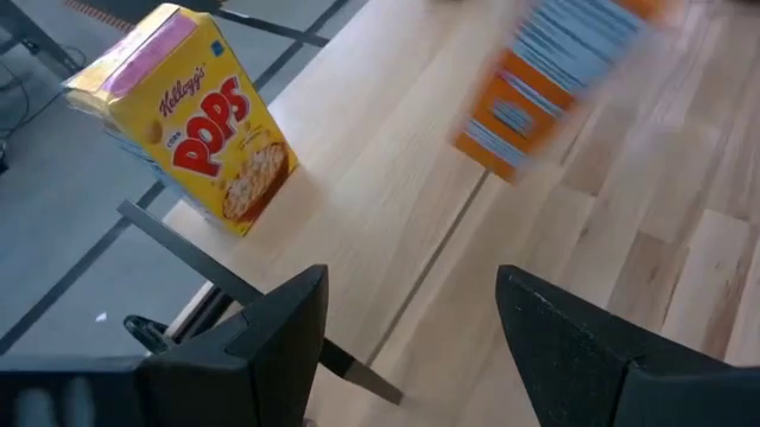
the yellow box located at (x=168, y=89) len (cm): 12.6
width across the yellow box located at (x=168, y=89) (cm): 7.4
